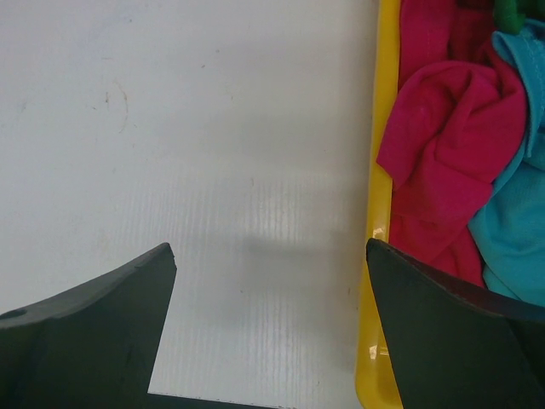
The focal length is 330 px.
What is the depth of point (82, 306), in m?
0.081
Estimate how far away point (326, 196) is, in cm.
24.4
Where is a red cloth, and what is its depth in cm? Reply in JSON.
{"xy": [453, 134], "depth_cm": 17.2}
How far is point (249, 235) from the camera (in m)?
0.251
